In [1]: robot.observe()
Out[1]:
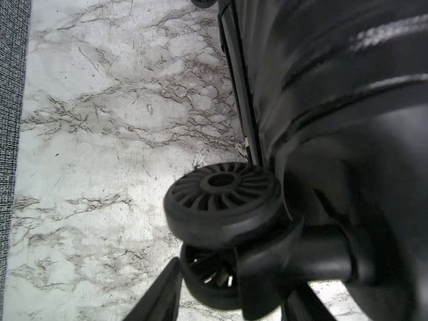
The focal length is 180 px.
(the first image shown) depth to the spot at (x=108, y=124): 287 millimeters
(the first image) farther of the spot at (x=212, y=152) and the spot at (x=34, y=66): the spot at (x=34, y=66)
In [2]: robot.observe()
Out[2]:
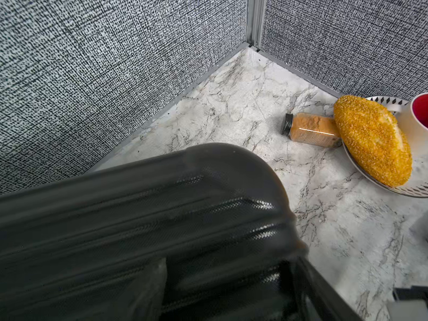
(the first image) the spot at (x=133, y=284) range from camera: 256 millimeters
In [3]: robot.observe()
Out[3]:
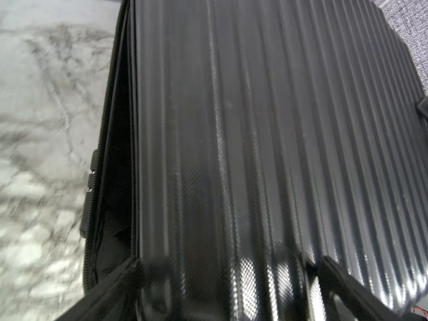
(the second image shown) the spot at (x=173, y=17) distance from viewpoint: 366 millimeters
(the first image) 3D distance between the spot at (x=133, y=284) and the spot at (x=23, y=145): 260 millimeters
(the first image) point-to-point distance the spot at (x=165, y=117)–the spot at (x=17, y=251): 280 millimeters
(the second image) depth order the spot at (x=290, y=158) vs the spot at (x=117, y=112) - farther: the spot at (x=117, y=112)
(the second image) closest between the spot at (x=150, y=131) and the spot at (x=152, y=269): the spot at (x=152, y=269)
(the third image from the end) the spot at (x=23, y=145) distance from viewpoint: 296 millimeters
